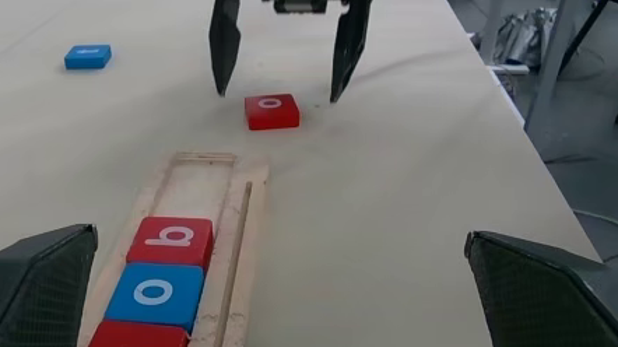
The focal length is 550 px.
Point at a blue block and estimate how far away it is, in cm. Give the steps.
Location: (154, 293)
Opposite edges: (117, 286), (199, 300)
Span in pixels = √((199 − 117)² + (300 − 286)²) = 83 px
True span ≈ 3.1 cm
Distance = focal length × true span ÷ span in pixels = 550 × 3.1 ÷ 83 = 20.5 cm
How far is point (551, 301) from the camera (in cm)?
7.5
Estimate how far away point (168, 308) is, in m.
0.186
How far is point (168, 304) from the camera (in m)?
0.188
